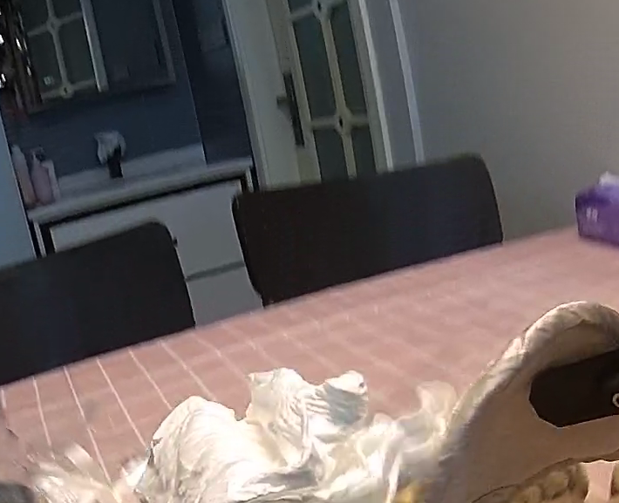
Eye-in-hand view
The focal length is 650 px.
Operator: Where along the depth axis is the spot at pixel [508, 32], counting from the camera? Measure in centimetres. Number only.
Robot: 106.0
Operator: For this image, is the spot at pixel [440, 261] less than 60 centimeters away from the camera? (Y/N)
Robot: N
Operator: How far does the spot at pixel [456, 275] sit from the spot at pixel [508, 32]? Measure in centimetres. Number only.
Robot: 51.1
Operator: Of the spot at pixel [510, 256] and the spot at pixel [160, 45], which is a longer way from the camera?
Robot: spot at pixel [160, 45]
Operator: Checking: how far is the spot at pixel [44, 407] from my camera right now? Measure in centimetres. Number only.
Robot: 59.8
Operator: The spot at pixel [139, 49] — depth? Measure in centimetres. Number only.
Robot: 239.4
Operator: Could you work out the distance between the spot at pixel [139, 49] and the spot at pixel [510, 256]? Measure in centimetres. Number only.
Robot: 194.7
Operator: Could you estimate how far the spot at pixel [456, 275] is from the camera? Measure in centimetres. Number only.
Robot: 81.4
